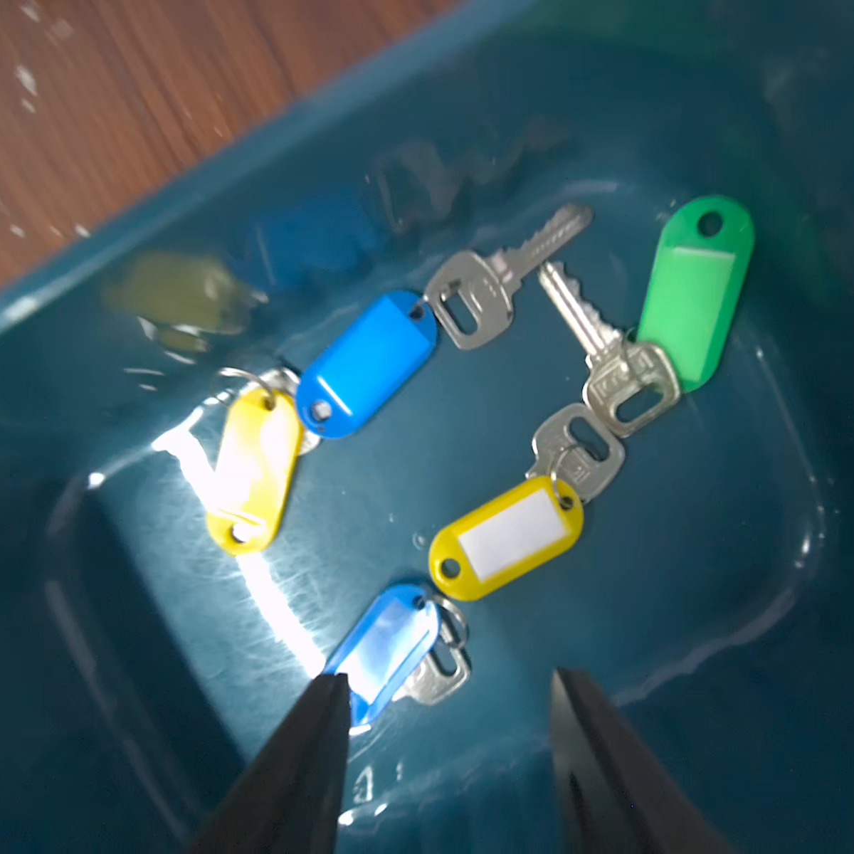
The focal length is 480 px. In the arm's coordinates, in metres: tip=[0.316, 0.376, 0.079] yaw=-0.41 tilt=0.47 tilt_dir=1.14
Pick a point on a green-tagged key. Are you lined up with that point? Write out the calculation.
Green-tagged key: pixel (709, 233)
Where the gripper would land: (432, 608)
Offset right in the image: about 0.074 m
Offset up in the image: about 0.102 m
Image right, in the arm's axes = (cos(yaw), sin(yaw)) = (cos(-0.41), sin(-0.41)) = (0.917, -0.399)
Image up, in the arm's axes = (-sin(yaw), cos(yaw)) = (0.399, 0.917)
Move = offset right * image right + offset up * image up = 0.074 * (0.917, -0.399) + 0.102 * (0.399, 0.917) = (0.109, 0.064) m
Goal = tip + move = (0.316, 0.376) + (0.109, 0.064) = (0.425, 0.440) m
Length of the move = sqrt(0.109^2 + 0.064^2) = 0.126 m
Lined up (within 0.02 m)? 0.126 >= 0.02, so no
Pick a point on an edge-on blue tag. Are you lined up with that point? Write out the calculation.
Edge-on blue tag: pixel (391, 638)
Where the gripper would land: (432, 608)
Offset right in the image: about -0.013 m
Offset up in the image: about -0.009 m
Image right, in the arm's axes = (cos(yaw), sin(yaw)) = (cos(-0.41), sin(-0.41)) = (0.917, -0.399)
Image up, in the arm's axes = (-sin(yaw), cos(yaw)) = (0.399, 0.917)
Move = offset right * image right + offset up * image up = -0.013 * (0.917, -0.399) + (-0.009) * (0.399, 0.917) = (-0.016, -0.003) m
Goal = tip + move = (0.316, 0.376) + (-0.016, -0.003) = (0.300, 0.373) m
Length of the move = sqrt((-0.016)^2 + (-0.003)^2) = 0.016 m
Lined up (within 0.02 m)? 0.016 < 0.02, so yes
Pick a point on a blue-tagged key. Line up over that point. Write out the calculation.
Blue-tagged key: pixel (377, 354)
Where the gripper would land: (432, 608)
Offset right in the image: about -0.017 m
Offset up in the image: about 0.071 m
Image right, in the arm's axes = (cos(yaw), sin(yaw)) = (cos(-0.41), sin(-0.41)) = (0.917, -0.399)
Image up, in the arm's axes = (-sin(yaw), cos(yaw)) = (0.399, 0.917)
Move = offset right * image right + offset up * image up = -0.017 * (0.917, -0.399) + 0.071 * (0.399, 0.917) = (0.013, 0.072) m
Goal = tip + move = (0.316, 0.376) + (0.013, 0.072) = (0.329, 0.448) m
Length of the move = sqrt(0.013^2 + 0.072^2) = 0.073 m
Lined up before moving (within 0.02 m)? 0.073 >= 0.02, so no
